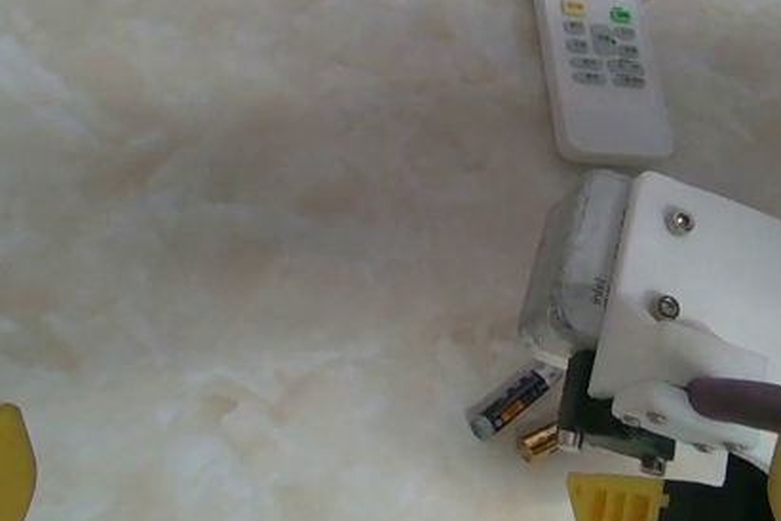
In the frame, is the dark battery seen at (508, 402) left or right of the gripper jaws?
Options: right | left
right
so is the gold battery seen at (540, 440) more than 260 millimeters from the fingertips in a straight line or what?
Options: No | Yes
No
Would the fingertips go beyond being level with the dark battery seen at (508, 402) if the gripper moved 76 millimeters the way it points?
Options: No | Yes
No
